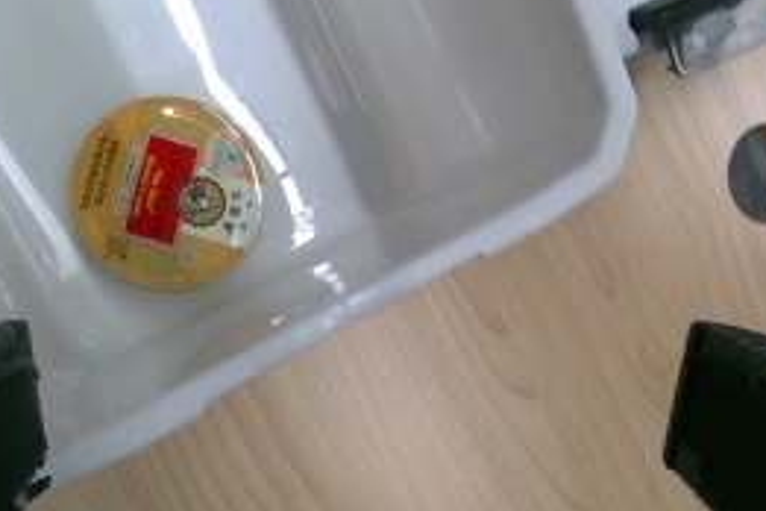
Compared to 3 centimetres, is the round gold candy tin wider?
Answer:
yes
